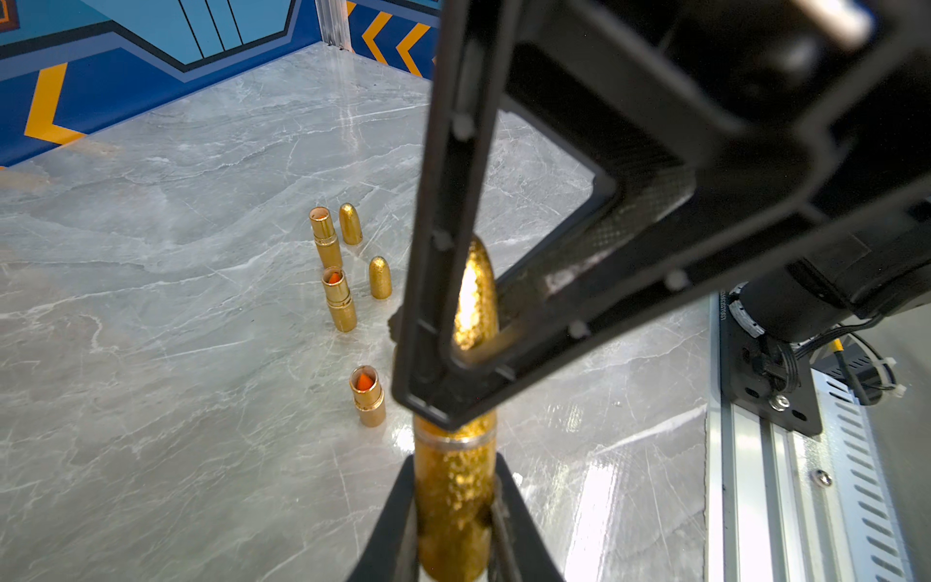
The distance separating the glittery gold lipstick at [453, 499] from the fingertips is 0.03 m.
